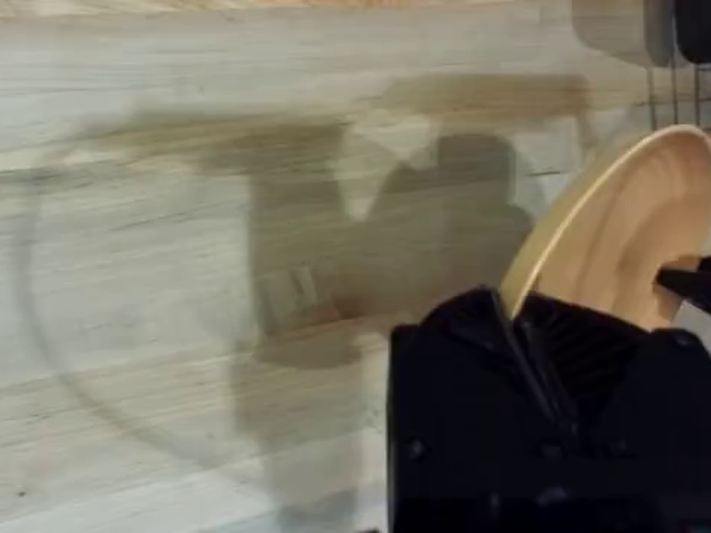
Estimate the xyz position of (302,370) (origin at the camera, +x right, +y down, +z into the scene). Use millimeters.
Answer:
(-40, 80, 413)

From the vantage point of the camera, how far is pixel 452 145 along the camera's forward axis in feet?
1.391

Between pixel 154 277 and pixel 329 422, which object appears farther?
pixel 329 422

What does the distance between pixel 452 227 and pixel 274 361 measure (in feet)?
0.572

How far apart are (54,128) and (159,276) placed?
0.114 metres

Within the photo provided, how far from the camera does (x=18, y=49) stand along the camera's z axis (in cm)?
34.7

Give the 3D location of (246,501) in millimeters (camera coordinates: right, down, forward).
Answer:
(-83, 179, 413)

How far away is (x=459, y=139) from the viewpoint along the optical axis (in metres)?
0.425

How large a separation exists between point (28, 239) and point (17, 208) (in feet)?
0.068

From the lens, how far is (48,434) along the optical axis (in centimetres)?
37.3

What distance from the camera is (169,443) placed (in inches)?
15.51

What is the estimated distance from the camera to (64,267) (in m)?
0.365

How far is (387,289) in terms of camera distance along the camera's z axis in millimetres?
423

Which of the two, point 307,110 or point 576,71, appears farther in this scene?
point 576,71

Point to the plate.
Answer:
(619, 236)

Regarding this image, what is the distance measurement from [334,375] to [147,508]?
163 mm

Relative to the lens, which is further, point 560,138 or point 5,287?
point 560,138

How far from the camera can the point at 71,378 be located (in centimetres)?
37.3
